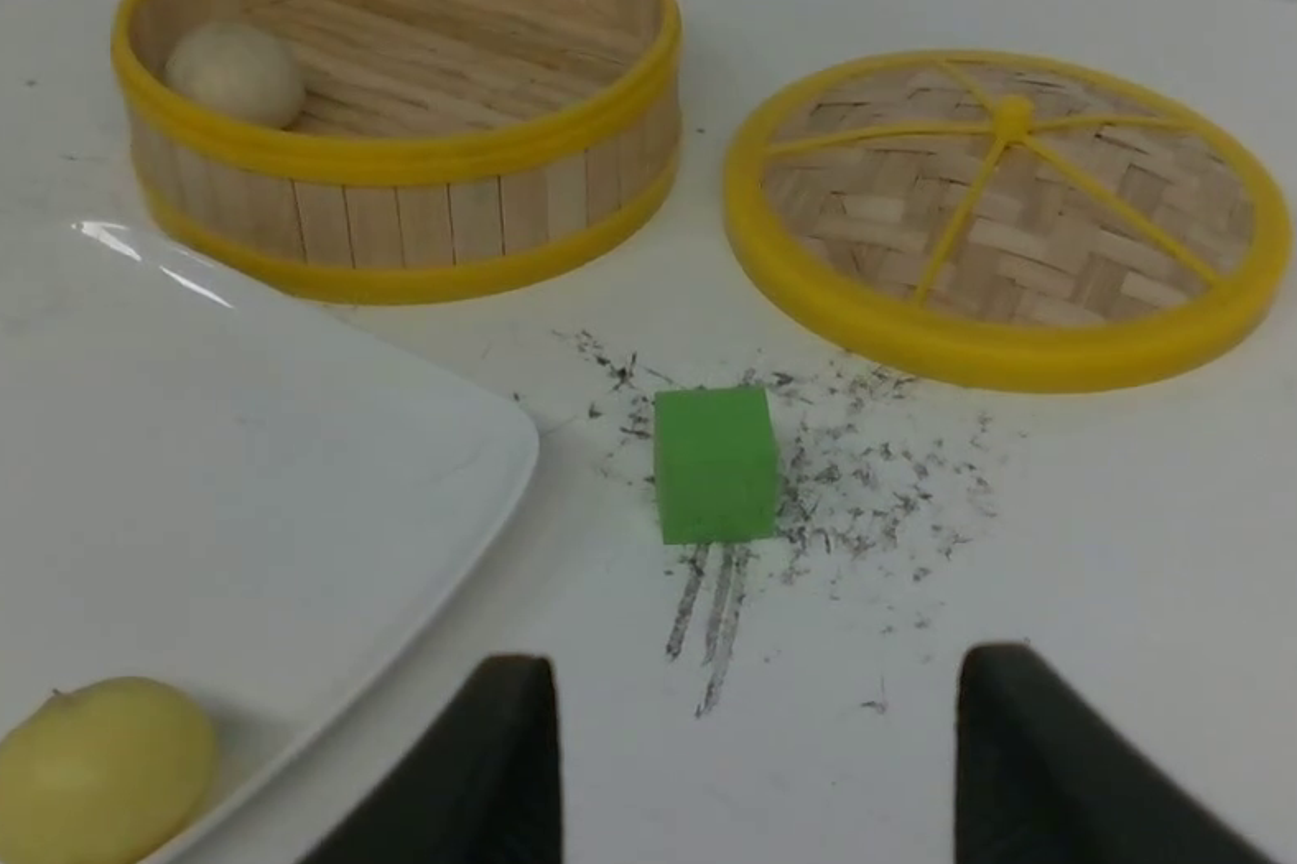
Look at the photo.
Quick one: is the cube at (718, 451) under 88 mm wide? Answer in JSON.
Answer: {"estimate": true}
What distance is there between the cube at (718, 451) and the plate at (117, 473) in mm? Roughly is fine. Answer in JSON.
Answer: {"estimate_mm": 190}
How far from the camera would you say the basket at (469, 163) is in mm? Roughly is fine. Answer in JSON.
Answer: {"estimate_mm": 519}
